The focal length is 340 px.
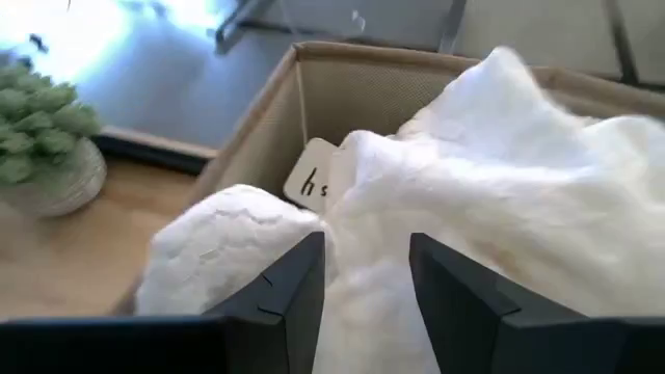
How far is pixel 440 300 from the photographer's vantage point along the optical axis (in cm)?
8.1

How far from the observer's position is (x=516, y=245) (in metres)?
0.12

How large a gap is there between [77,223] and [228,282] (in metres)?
0.34

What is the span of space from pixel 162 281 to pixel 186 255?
0.01 m

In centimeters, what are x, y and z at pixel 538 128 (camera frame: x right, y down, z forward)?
(8.8, -2.7, 14.8)

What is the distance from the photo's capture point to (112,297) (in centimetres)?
31.0

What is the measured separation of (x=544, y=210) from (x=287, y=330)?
10.9 centimetres

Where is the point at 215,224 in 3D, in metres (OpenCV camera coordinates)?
(-0.041, 0.012, 0.114)

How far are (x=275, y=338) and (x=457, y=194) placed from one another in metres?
0.10

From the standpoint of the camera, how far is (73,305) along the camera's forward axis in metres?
0.30

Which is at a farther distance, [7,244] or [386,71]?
[7,244]

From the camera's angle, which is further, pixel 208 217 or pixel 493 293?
pixel 208 217

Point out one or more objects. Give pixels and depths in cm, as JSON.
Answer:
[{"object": "white clothes there", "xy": [436, 208], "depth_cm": 13.2}]

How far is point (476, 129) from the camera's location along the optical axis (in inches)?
6.29

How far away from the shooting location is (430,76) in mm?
197

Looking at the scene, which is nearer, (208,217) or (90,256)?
(208,217)

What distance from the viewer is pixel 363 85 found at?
205mm

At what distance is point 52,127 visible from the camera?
0.29 metres
